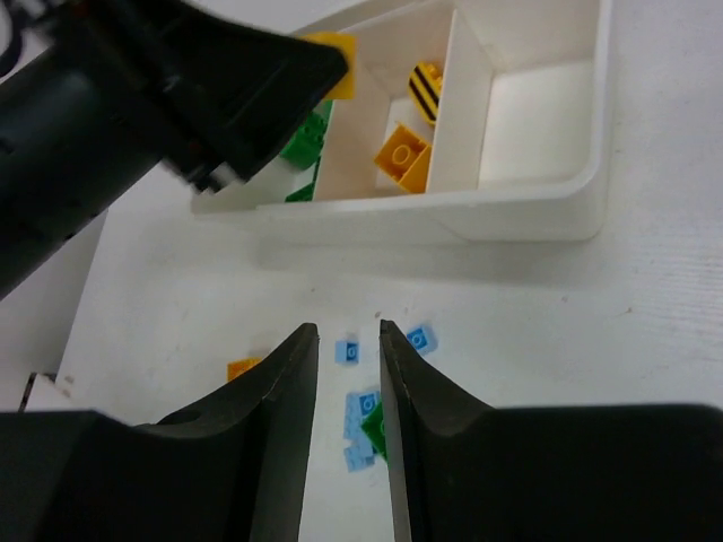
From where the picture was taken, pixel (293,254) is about 40 centimeters away.
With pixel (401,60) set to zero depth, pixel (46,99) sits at -16 centimeters.
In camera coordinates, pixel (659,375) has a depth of 22 centimeters.
